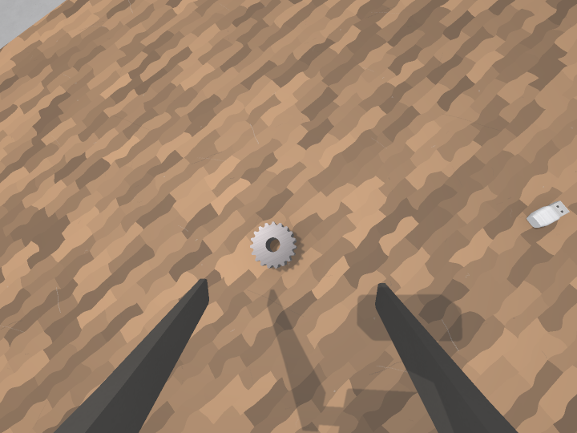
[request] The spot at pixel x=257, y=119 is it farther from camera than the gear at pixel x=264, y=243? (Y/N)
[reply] Y.
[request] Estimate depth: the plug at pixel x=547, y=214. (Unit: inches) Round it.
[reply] 7 inches.
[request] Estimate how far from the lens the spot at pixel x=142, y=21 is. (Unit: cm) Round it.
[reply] 28 centimetres.
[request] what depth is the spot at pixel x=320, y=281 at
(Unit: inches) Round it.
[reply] 8 inches.
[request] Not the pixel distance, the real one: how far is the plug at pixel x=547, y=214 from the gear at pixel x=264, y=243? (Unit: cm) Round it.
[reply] 26 centimetres.
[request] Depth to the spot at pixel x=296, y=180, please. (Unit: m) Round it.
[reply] 0.22 metres.
